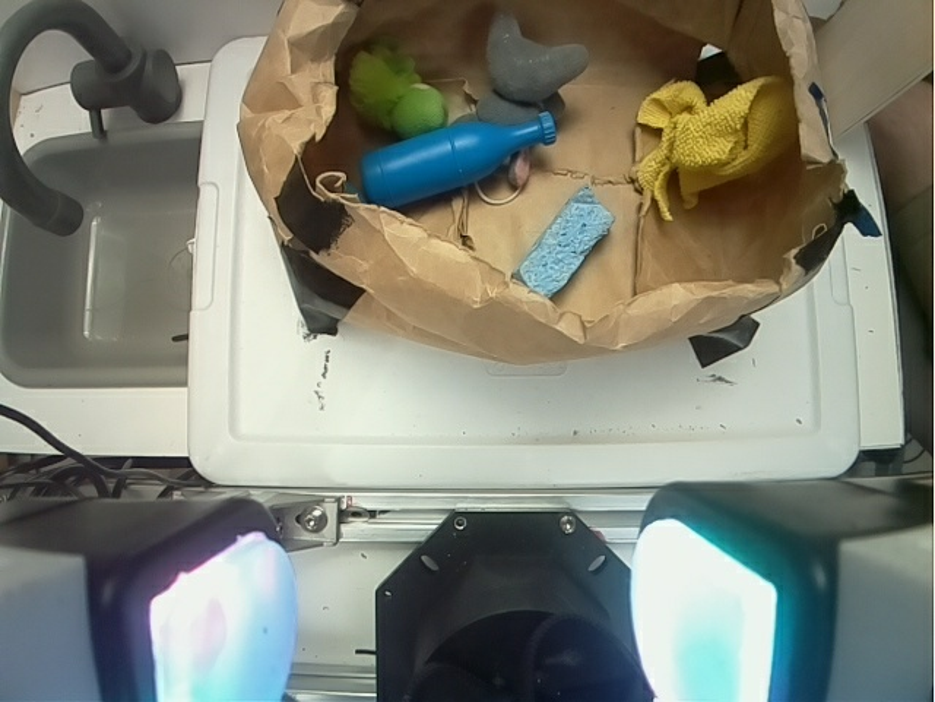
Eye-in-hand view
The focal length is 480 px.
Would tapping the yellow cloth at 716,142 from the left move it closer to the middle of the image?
No.
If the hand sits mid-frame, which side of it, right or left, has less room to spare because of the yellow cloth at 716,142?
Right.
